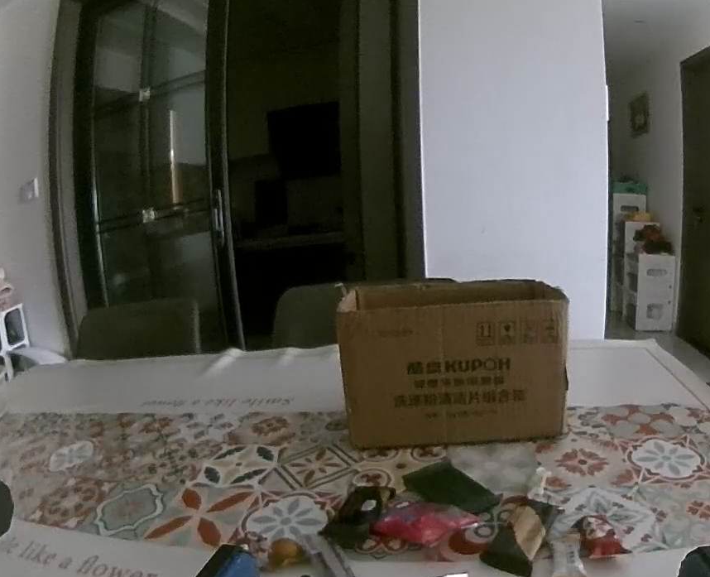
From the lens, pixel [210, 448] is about 0.58 m away.
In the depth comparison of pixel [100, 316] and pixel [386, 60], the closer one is pixel [100, 316].
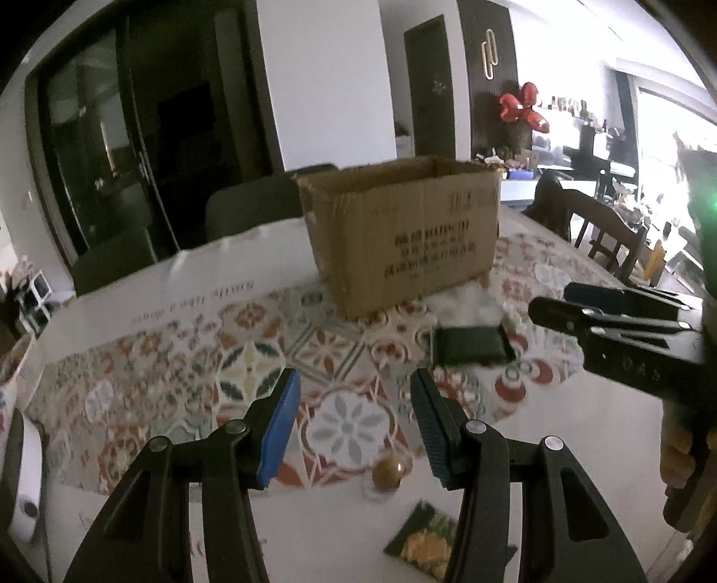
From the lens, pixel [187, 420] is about 0.24 m away.
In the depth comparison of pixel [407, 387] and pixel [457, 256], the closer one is pixel [407, 387].
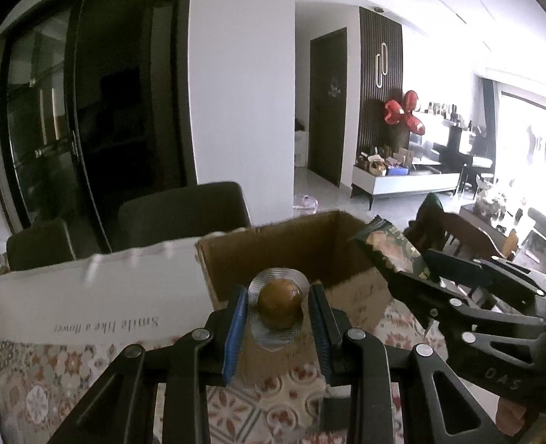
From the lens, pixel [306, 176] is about 3.30 m away.
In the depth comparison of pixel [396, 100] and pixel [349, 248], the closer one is pixel [349, 248].
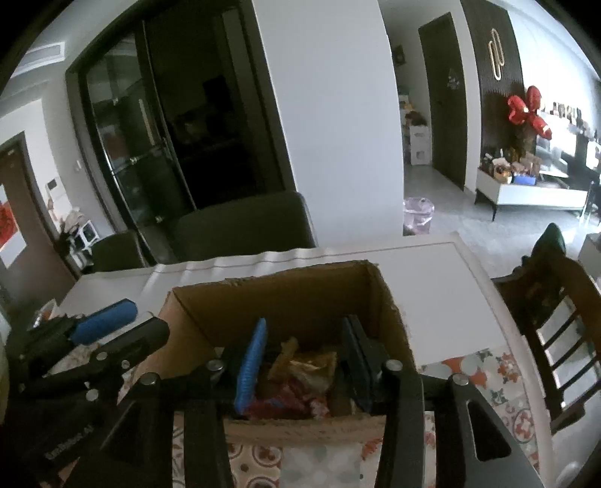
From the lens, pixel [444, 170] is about 2.47 m away.
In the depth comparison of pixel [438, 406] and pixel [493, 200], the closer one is pixel [438, 406].
